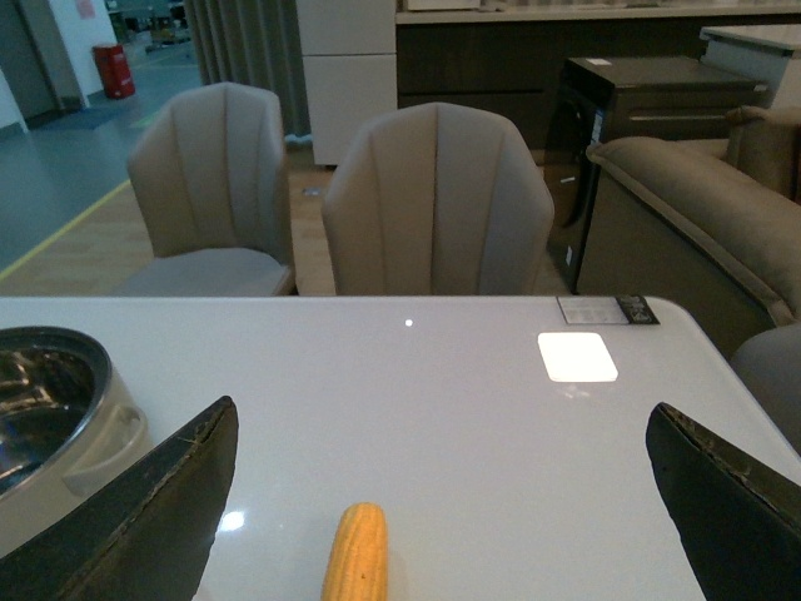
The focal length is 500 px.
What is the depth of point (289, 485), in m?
0.497
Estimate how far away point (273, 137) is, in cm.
125.0
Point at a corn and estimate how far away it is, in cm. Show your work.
Position in the image: (357, 556)
Endpoints: (331, 551), (387, 552)
Span in pixels = sqrt((387 - 331)**2 + (552 - 551)**2) = 56 px
Real span ~ 4.4 cm
Depth = focal length * real span / span in pixels = 500 * 4.4 / 56 = 39.3 cm
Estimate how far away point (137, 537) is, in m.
0.067
